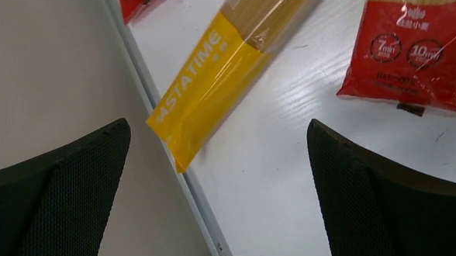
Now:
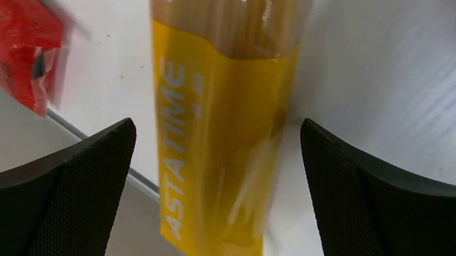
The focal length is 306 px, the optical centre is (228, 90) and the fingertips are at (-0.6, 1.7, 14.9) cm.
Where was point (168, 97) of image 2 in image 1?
[205, 47]
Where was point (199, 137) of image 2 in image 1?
[208, 70]
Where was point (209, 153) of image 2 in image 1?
[208, 78]
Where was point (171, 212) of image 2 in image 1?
[166, 105]
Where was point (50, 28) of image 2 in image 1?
out of view
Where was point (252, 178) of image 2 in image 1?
[214, 103]
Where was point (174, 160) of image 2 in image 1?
[188, 77]
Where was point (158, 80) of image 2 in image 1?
[205, 38]
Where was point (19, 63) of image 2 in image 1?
out of view
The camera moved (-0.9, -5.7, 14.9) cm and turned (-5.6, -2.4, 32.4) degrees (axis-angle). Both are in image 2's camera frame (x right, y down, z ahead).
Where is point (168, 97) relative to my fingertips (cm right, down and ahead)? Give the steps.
In image 1: (205, 47)
Lens distortion: small
With the camera's turn undone = (205, 47) rotated by (5.6, 2.4, -32.4) degrees = (189, 34)
Parallax in y = 34 - 97 = -63 px
Pixels from centre = 34 - 90 = -56 px
Depth = (focal length * move down - pixels from centre * move ahead) / parallax = (306 * (-5.7) - (-56) * 14.9) / (-63) = (-1744.2 - (-834.4)) / (-63) = -909.8 / (-63) = 14.4 cm
Right of the camera = (x - centre x) * depth / focal length = (168 - 228) * 14.4 / 306 = -2.8 cm
Down from the camera = (y - centre y) * depth / focal length = (97 - 90) * 14.4 / 306 = 0.3 cm
Offset = (right, down, depth) - fingertips = (-2.8, 0.3, 14.4) - (-0.6, 1.7, 14.9) = (-2.2, -1.4, -0.5) cm
Between the fingers? maybe
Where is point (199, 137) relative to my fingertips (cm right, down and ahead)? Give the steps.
In image 1: (208, 70)
Lens distortion: small
With the camera's turn undone = (208, 70) rotated by (5.6, 2.4, -32.4) degrees = (204, 52)
Parallax in y = 52 - 137 = -85 px
Pixels from centre = 52 - 90 = -38 px
Depth = (focal length * move down - pixels from centre * move ahead) / parallax = (306 * (-5.7) - (-38) * 14.9) / (-85) = (-1744.2 - (-566.2)) / (-85) = -1178 / (-85) = 13.9 cm
Right of the camera = (x - centre x) * depth / focal length = (199 - 228) * 13.9 / 306 = -1.3 cm
Down from the camera = (y - centre y) * depth / focal length = (137 - 90) * 13.9 / 306 = 2.1 cm
Offset = (right, down, depth) - fingertips = (-1.3, 2.1, 13.9) - (-0.6, 1.7, 14.9) = (-0.7, 0.4, -1.0) cm
Between the fingers? yes
